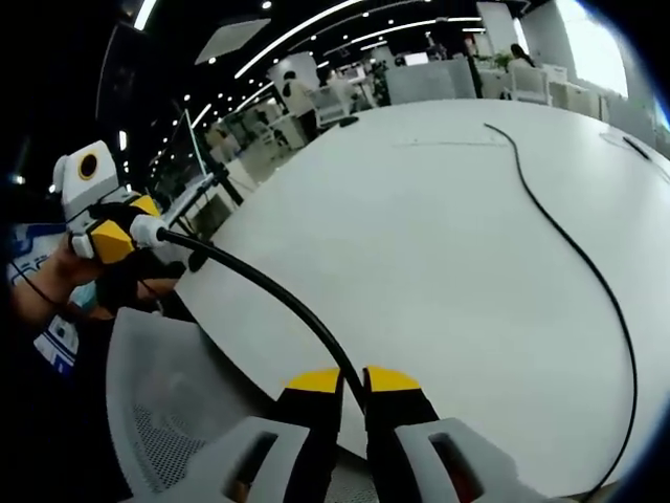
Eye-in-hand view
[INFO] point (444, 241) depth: 26 centimetres
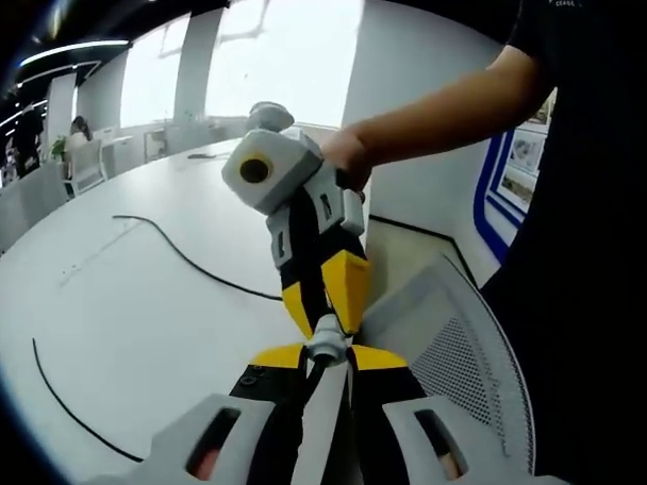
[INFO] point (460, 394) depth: 15 centimetres
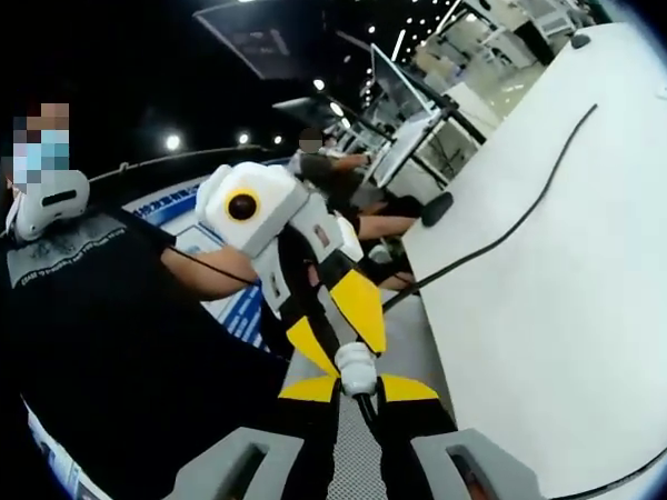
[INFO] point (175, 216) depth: 167 centimetres
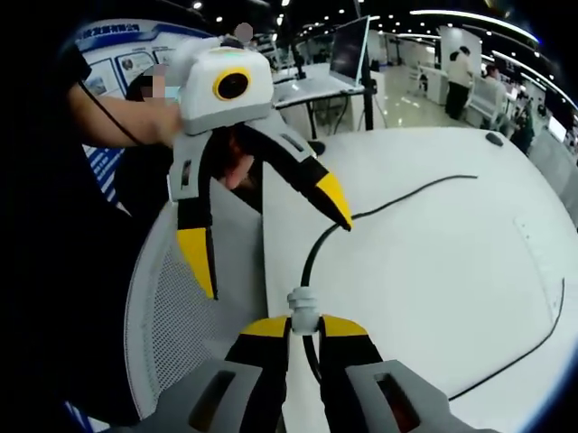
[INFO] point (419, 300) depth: 22 centimetres
